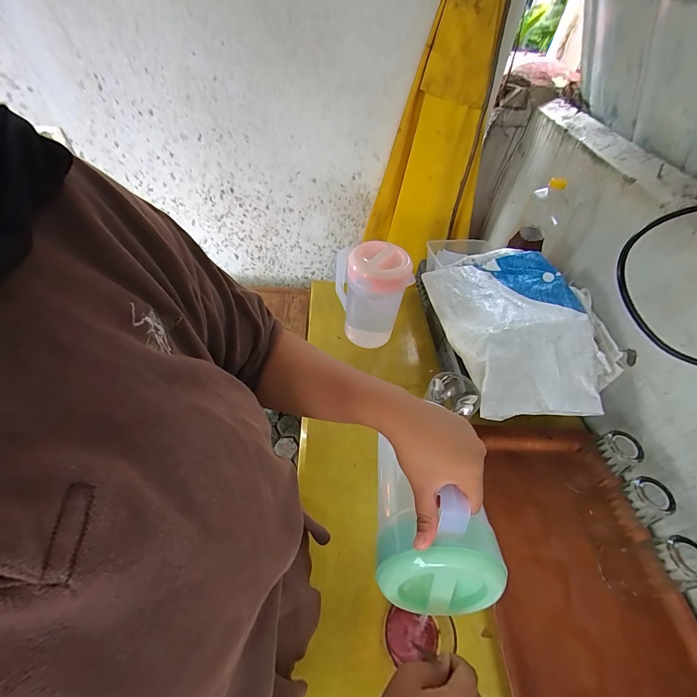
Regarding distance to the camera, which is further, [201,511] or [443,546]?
[443,546]

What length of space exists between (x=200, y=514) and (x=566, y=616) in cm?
59.8

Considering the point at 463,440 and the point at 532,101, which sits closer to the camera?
the point at 463,440

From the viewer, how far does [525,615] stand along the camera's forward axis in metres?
0.496

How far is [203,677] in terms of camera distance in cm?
16.4

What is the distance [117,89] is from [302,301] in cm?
77.3

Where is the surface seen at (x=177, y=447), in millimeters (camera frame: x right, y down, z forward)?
(-93, 54, 183)

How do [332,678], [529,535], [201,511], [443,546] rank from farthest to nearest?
1. [529,535]
2. [332,678]
3. [443,546]
4. [201,511]

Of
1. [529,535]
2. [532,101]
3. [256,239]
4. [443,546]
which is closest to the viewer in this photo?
[443,546]

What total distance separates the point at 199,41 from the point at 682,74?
101.1 centimetres

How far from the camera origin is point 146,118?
0.941m

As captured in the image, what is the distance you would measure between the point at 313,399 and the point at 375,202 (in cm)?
91.5

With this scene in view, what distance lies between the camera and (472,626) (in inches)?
19.24

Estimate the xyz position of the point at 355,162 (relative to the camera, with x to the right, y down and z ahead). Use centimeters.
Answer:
(2.1, -57.8, 104.5)

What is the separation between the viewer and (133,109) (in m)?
0.924

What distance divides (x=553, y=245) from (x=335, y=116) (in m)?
0.678

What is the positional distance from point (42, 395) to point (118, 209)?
4.94 inches

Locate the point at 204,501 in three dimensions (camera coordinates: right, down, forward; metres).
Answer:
(-0.078, 0.082, 0.182)

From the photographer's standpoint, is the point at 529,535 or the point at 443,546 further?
the point at 529,535

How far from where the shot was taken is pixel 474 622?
0.490 m

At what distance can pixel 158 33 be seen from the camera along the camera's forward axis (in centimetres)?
79.4

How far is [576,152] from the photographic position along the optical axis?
0.779 meters

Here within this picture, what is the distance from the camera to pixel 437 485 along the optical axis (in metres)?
0.311
